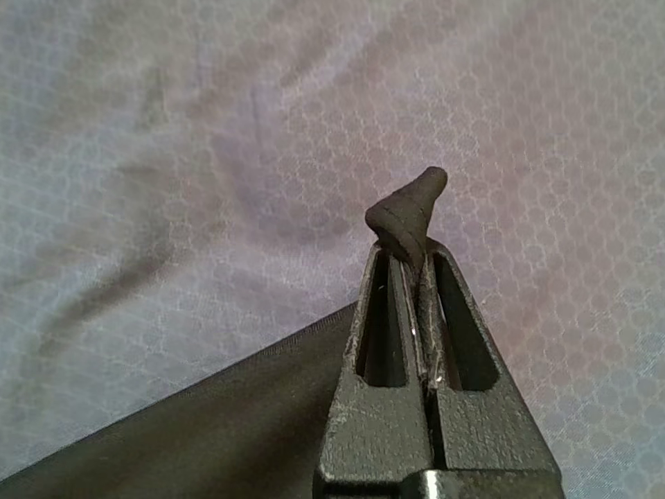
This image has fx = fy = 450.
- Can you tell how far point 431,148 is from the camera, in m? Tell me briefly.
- Point 431,148 sits about 0.163 metres away.
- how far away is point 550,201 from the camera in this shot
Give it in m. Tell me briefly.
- The camera is 0.162 metres from point 550,201.
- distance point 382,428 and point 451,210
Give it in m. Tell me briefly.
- I get 0.102 metres.
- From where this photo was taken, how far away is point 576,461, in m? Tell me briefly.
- Depth: 0.144 metres.
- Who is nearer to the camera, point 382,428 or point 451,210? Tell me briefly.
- Point 382,428 is closest.
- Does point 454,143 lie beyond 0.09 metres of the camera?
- yes
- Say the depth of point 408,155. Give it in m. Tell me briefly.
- 0.162 metres, roughly.
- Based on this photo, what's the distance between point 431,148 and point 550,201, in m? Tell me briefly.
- approx 0.050 metres
